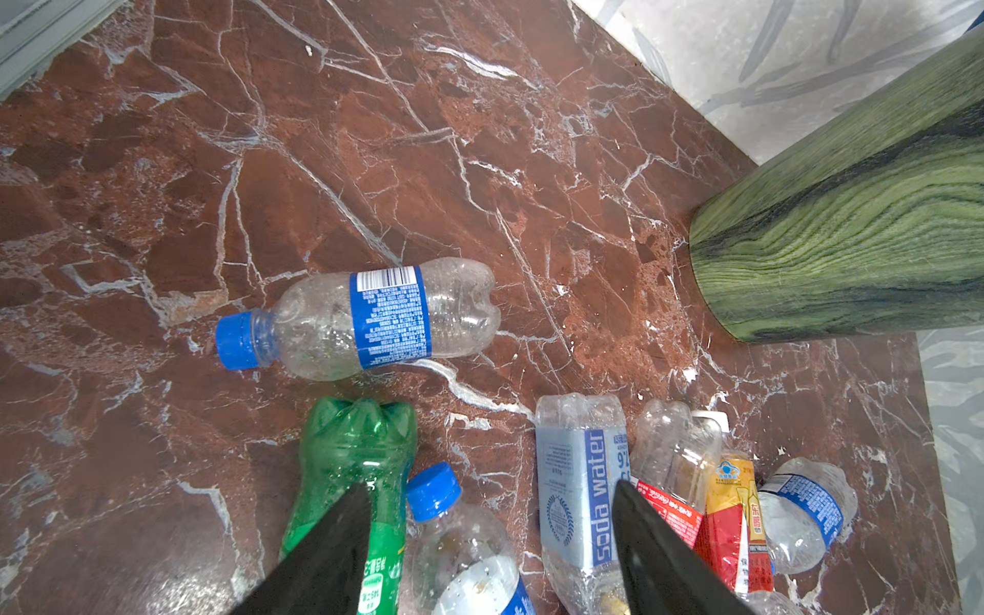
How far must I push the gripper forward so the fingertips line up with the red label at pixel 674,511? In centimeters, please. 9.6 centimeters along the approach axis.
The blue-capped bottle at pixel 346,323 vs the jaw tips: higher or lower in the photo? In the photo, the blue-capped bottle at pixel 346,323 appears higher than the jaw tips.
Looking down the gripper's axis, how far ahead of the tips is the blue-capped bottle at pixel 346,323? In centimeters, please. About 10.5 centimeters along the axis.
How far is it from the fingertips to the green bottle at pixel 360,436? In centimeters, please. About 10.8 centimeters from the green bottle at pixel 360,436.
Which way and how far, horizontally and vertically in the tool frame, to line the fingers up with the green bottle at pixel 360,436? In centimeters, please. The in-plane displacement from the gripper axis to the green bottle at pixel 360,436 amounts to 6.5 centimeters left and 4.9 centimeters down.
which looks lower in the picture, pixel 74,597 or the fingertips Pixel 74,597 is lower in the picture.
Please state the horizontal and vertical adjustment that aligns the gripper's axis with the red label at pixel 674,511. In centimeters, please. To center the red label at pixel 674,511 on the tool axis, the gripper moves 13.5 centimeters right and 14.6 centimeters down.
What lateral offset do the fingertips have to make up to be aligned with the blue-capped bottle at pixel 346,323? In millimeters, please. 77 millimeters left to line up with the blue-capped bottle at pixel 346,323.
